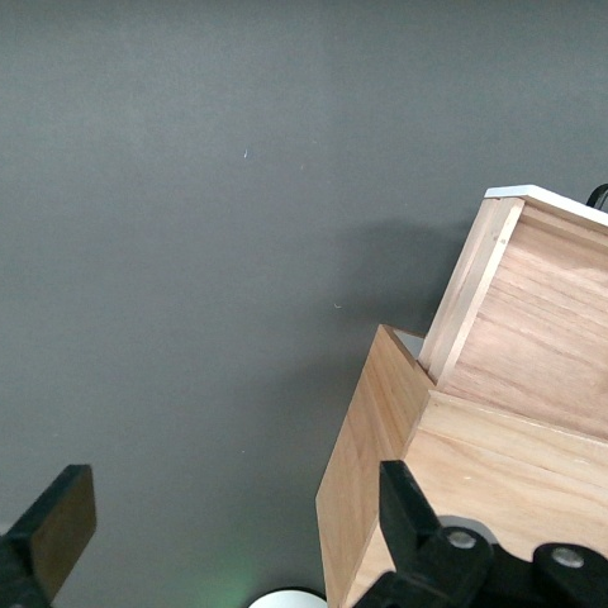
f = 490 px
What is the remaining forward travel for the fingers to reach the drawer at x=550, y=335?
30.7 cm.
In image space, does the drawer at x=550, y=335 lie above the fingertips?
Yes.
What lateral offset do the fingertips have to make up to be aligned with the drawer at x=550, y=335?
Right 27.9 cm.
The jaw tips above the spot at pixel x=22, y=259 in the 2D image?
No.
